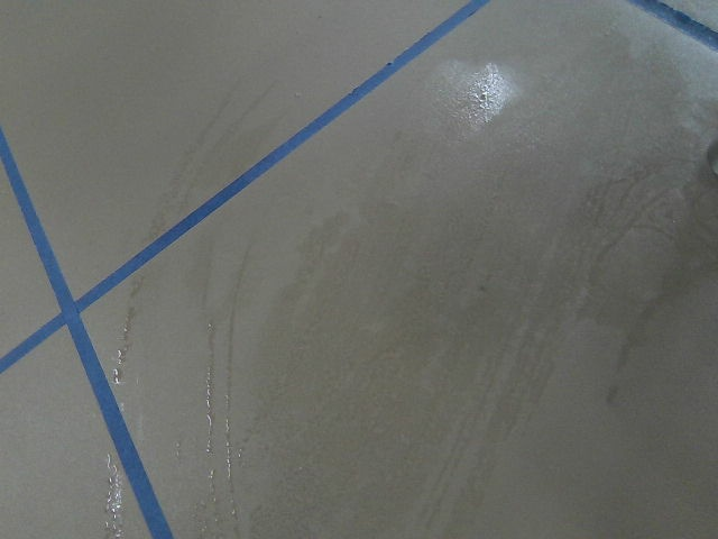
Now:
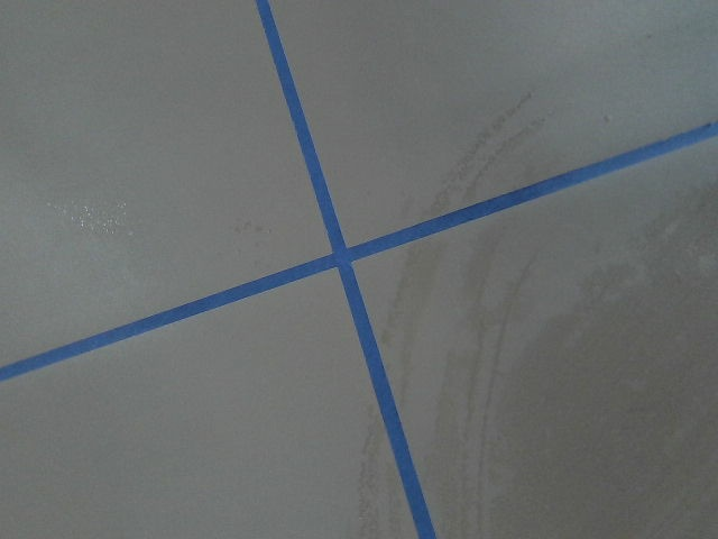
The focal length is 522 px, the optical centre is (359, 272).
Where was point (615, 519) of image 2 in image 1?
[387, 487]
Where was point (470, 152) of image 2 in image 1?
[180, 170]
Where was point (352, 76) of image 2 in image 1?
[70, 148]
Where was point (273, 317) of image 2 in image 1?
[7, 398]
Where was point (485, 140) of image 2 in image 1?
[192, 156]
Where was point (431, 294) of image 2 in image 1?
[158, 315]
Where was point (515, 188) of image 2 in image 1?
[224, 185]
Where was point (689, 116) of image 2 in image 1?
[368, 65]
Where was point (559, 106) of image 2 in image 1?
[253, 102]
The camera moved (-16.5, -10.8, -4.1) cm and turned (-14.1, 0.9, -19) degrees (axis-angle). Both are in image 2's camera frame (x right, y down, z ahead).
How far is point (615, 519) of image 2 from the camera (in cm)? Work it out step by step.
Match in image 1: (387, 487)
Lens distortion: small
Corrected for the turn = (387, 487) rotated by (14.1, -0.9, 19) degrees = (331, 346)
Disparity in x = 331 − 615 = -284 px
Pixels from centre = 331 − 359 = -28 px
Depth = (focal length × move right − pixels from centre × move ahead) / disparity = (522 × (-16.5) − (-28) × (-4.1)) / (-284) = (-8613 − 114.8) / (-284) = -8727.8 / (-284) = 30.7 cm
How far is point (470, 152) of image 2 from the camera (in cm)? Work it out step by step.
Match in image 1: (180, 170)
Lens distortion: small
Corrected for the turn = (180, 170) rotated by (14.1, -0.9, 19) degrees = (223, -34)
Disparity in x = 223 − 470 = -247 px
Pixels from centre = 223 − 359 = -136 px
Depth = (focal length × move right − pixels from centre × move ahead) / disparity = (522 × (-16.5) − (-136) × (-4.1)) / (-247) = (-8613 − 557.6) / (-247) = -9170.6 / (-247) = 37.1 cm
